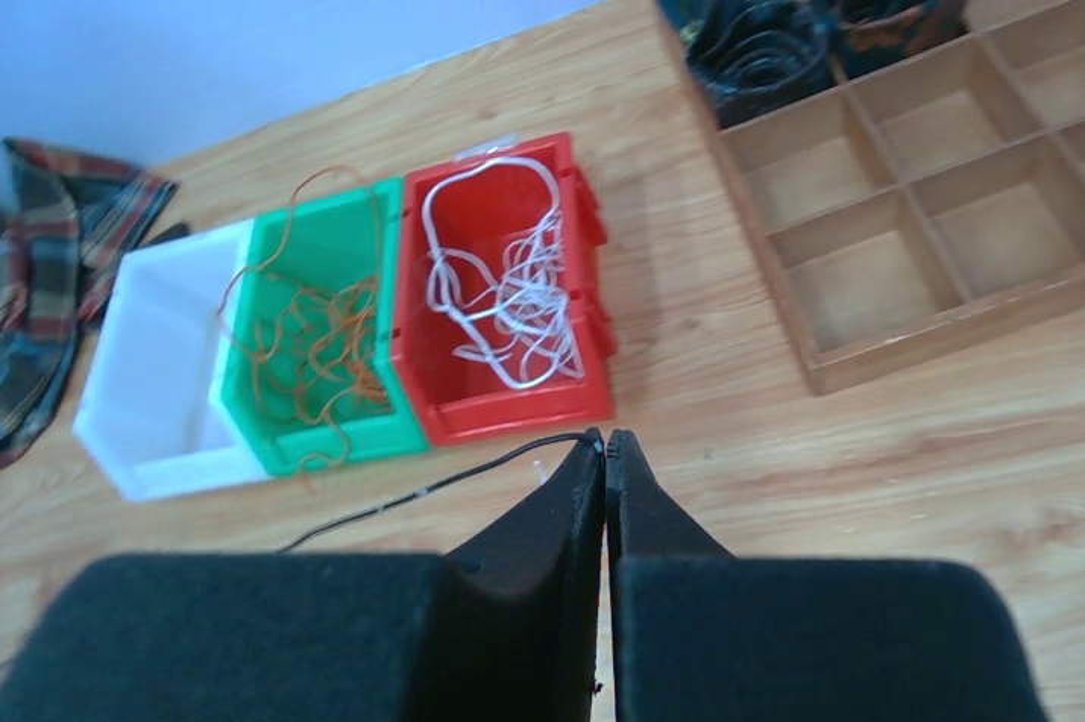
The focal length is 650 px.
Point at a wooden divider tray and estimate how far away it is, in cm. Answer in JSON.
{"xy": [1006, 181], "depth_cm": 39.2}
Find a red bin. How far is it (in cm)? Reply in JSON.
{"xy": [493, 204], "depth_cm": 45.6}
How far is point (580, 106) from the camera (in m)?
0.531
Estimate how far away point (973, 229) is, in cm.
39.5
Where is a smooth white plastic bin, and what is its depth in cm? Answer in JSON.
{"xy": [158, 433], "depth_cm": 47.9}
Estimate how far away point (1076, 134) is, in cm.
36.9
